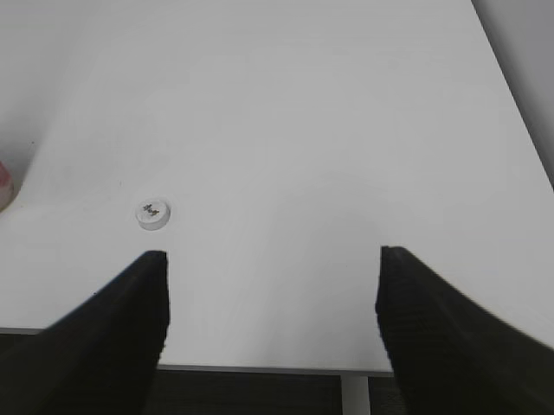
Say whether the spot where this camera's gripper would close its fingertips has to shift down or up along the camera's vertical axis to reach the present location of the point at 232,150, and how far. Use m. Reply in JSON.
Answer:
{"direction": "up", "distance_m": 0.069}

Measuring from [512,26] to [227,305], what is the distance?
1.648 feet

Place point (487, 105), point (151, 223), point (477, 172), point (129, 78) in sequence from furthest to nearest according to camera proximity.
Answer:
point (129, 78) → point (487, 105) → point (477, 172) → point (151, 223)

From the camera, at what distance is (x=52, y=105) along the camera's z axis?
0.494 m

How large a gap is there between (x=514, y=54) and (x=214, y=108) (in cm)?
38.6

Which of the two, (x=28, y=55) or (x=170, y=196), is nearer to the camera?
(x=170, y=196)

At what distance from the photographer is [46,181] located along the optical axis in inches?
16.93

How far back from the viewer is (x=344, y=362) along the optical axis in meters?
0.322

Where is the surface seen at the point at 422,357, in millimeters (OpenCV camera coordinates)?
(31, 35, 91)

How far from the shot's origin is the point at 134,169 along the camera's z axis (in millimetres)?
437

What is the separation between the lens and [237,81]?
1.674ft

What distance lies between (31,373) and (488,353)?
0.073m

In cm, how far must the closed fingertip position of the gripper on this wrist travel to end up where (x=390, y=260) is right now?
3.3

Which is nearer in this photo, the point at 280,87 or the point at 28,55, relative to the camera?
the point at 280,87

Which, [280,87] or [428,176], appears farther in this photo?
[280,87]

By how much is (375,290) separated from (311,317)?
2.31 inches

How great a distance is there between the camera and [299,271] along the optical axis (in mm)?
366

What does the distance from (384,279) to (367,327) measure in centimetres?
24.2

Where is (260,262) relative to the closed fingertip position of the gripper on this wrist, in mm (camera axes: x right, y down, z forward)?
(-15, 37, 251)

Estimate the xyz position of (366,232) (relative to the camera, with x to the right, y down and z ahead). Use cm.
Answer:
(8.0, 3.7, 38.7)

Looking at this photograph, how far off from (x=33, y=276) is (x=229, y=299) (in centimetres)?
17.4

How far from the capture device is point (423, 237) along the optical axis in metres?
0.381

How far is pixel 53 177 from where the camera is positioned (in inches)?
17.07

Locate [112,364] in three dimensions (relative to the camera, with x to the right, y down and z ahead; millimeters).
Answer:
(-32, 33, 83)

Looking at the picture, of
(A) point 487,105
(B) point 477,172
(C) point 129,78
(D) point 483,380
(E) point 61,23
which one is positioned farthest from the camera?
(E) point 61,23

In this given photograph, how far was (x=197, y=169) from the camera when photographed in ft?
1.426

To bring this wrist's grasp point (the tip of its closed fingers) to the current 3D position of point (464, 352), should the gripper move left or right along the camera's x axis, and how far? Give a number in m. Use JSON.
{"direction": "right", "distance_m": 0.032}
